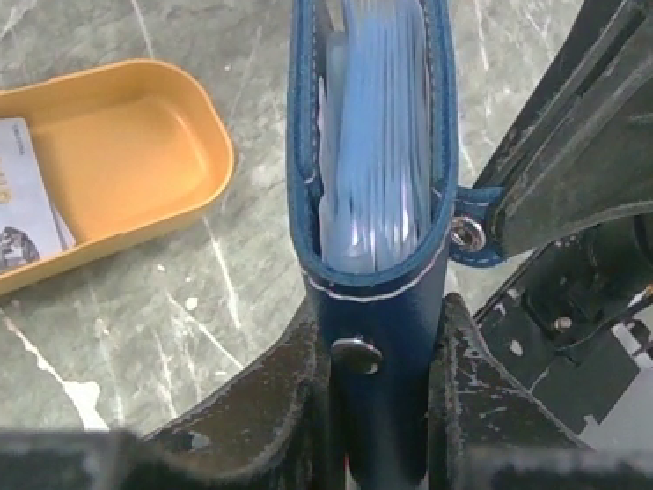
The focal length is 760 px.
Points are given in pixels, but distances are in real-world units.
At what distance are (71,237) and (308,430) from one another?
1.315 ft

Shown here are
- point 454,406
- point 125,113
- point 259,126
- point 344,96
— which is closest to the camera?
point 454,406

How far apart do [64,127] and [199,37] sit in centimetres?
11.8

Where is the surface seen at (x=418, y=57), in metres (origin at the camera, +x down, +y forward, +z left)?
(-0.027, 0.108, -0.013)

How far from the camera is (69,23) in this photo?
1.694 feet

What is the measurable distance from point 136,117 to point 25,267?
132mm

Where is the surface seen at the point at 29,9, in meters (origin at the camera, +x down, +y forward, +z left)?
(-0.152, 0.510, 0.189)

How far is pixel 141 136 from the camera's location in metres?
0.504

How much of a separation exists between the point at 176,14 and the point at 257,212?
0.153 m

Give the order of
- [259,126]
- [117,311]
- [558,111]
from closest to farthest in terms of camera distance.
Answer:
[558,111], [117,311], [259,126]

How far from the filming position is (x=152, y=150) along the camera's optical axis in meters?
0.504

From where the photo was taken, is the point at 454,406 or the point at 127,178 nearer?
the point at 454,406

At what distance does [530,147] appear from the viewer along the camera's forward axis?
0.144 meters

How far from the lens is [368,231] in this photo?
0.090 m

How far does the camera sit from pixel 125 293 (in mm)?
476

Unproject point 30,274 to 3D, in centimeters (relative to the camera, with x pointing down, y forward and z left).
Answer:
(1.5, 42.8, 15.4)

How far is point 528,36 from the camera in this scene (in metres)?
0.667

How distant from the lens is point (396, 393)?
9.1 centimetres

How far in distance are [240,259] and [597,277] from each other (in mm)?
270

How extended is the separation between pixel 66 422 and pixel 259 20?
0.305m

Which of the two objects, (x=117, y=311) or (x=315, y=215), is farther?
(x=117, y=311)

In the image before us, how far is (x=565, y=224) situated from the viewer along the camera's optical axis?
0.501 feet

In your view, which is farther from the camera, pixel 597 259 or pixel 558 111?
pixel 597 259
